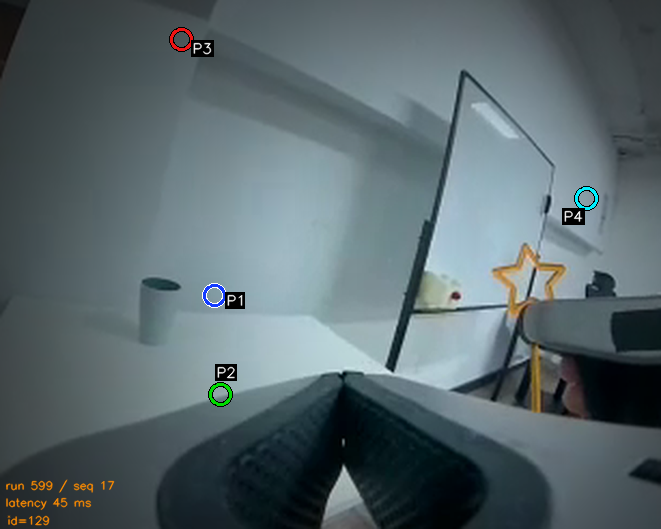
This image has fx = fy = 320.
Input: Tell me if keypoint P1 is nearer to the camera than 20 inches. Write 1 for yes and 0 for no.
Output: 0
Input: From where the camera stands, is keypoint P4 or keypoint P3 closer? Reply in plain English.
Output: Looks like keypoint P3.
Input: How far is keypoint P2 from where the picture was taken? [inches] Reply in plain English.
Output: I'd say 20.1 inches.
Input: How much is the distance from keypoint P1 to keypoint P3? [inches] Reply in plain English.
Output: roughly 28.7 inches
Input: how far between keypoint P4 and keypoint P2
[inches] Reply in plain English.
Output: Just about 140.3 inches.
